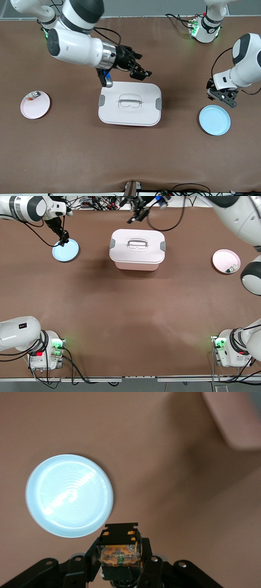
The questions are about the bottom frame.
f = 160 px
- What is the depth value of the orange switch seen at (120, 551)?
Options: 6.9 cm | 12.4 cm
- 12.4 cm
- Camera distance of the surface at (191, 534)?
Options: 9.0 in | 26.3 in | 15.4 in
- 15.4 in
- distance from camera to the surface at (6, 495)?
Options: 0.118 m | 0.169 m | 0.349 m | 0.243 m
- 0.349 m
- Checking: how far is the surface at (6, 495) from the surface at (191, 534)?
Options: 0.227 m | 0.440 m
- 0.440 m
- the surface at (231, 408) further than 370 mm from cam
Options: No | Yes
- No
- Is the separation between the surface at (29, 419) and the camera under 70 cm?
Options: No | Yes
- Yes
